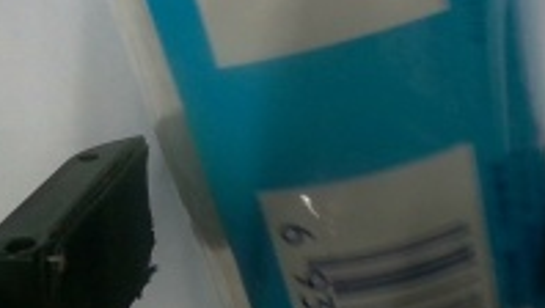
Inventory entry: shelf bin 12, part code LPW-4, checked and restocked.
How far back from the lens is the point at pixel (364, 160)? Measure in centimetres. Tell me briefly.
Looks like 6.9 centimetres.
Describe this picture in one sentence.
A blurry close-up shows a shiny teal item with pale panels, one of them carrying a barcode, next to a dark gripper finger against a pale background.
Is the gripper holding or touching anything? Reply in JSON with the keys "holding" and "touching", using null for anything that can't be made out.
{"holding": null, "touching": null}
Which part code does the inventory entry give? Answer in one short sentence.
The part code is LPW-4.
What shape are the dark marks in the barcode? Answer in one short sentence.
They are long, straight bars lying side by side.
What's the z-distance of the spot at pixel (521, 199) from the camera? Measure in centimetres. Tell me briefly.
Approximately 7.3 centimetres.
